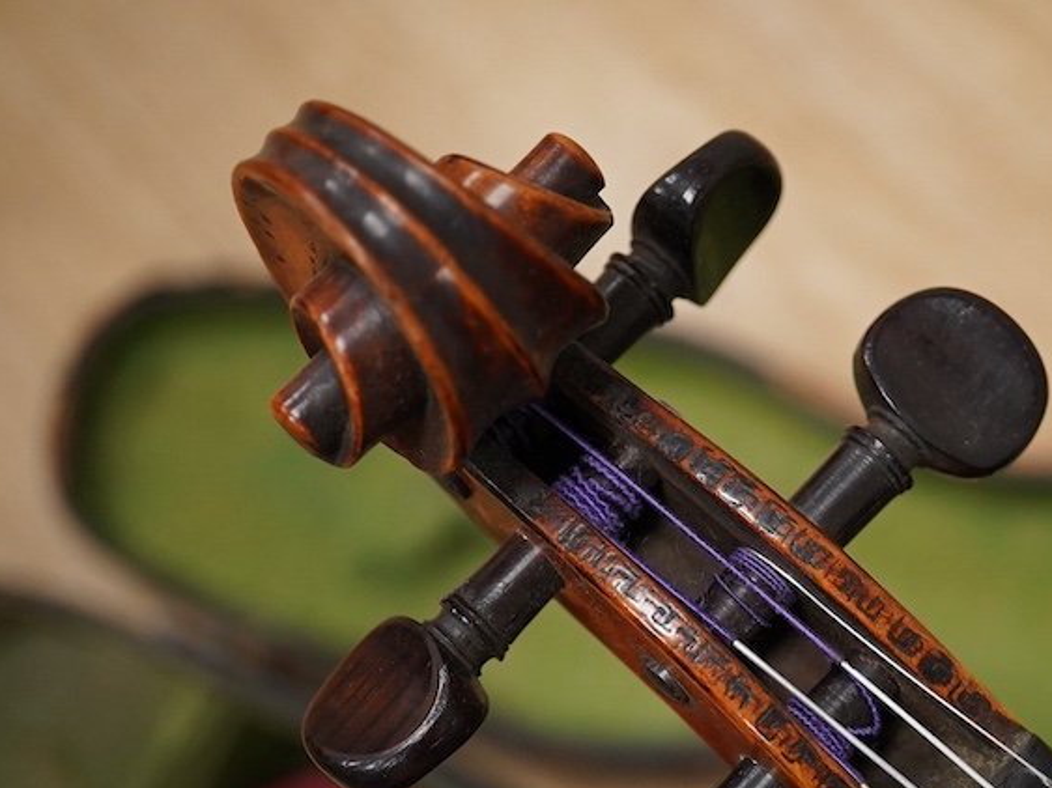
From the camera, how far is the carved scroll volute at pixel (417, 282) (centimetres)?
About 21.6 cm.
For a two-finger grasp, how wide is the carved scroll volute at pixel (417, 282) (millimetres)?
I'd say 40 mm.
